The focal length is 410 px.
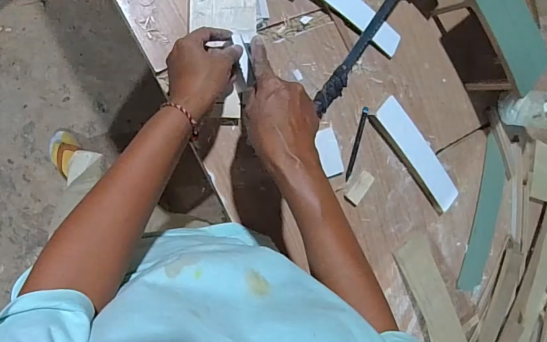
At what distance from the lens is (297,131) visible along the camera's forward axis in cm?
35.5

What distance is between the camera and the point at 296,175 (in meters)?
0.342

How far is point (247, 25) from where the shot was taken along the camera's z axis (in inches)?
18.66

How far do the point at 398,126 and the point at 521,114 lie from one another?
0.278 metres

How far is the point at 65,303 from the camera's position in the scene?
216mm

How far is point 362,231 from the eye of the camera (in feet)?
1.865

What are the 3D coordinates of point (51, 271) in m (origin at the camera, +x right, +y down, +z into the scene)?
(-0.154, 0.066, 0.245)

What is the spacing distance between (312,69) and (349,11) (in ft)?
0.338

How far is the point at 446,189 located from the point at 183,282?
48.0 cm

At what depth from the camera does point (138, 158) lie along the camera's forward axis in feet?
1.013

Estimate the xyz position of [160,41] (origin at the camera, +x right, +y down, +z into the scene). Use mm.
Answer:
(-125, -159, 457)

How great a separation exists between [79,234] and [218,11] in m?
0.319

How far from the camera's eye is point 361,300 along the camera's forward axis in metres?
0.336

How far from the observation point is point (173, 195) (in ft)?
3.822

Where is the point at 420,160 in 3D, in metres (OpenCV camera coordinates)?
(0.219, -0.025, 0.578)

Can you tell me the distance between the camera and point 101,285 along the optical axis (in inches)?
10.35
